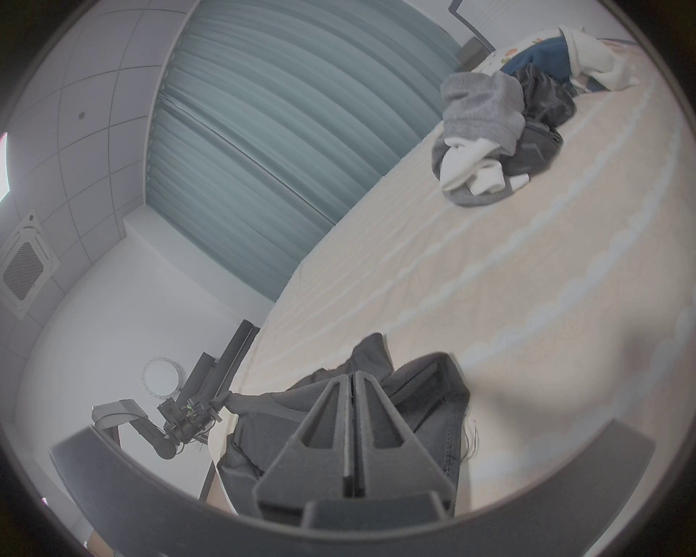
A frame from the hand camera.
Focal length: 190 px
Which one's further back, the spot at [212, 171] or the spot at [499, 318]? the spot at [212, 171]
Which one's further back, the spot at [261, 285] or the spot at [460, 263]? the spot at [261, 285]
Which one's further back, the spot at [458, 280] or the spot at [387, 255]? the spot at [387, 255]
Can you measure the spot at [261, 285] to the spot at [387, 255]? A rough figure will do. 245 cm
